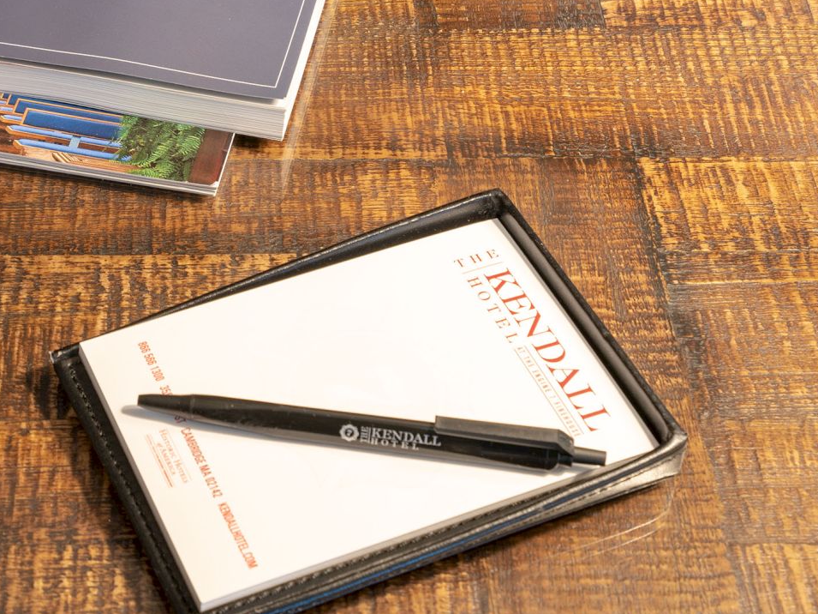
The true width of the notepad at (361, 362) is 4 in.
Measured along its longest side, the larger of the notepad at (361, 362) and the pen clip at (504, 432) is the notepad.
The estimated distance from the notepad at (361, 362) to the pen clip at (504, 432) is 2 in.
